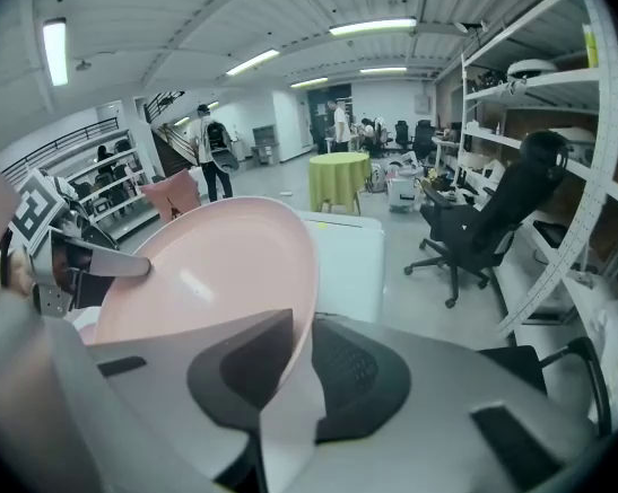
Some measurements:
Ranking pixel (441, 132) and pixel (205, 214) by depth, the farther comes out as pixel (441, 132).
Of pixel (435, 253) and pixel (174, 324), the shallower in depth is pixel (174, 324).
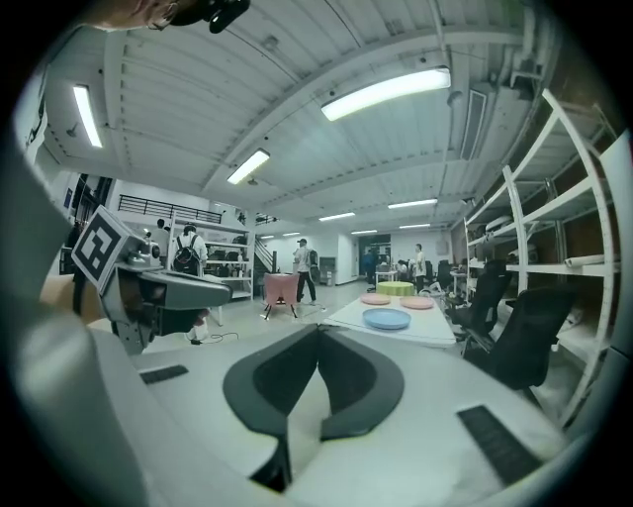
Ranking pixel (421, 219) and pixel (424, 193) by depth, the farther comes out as pixel (421, 219).
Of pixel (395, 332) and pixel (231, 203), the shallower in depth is pixel (395, 332).
